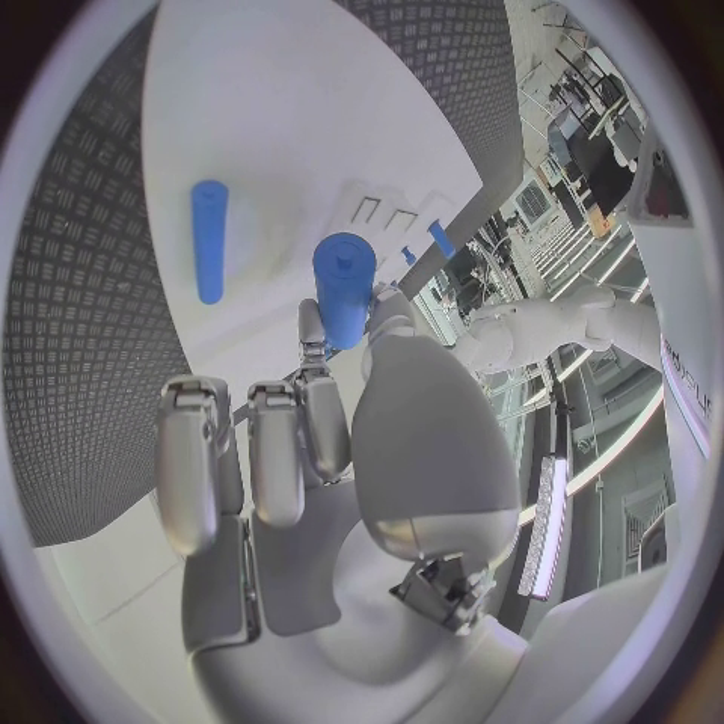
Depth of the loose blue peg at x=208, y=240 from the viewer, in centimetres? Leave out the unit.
6.5
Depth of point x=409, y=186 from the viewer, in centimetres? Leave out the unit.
14.7
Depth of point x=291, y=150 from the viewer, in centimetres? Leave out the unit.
7.1
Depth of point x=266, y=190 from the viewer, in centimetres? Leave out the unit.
8.0
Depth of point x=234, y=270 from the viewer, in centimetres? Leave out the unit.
10.6
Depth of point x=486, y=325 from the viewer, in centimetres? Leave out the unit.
33.0
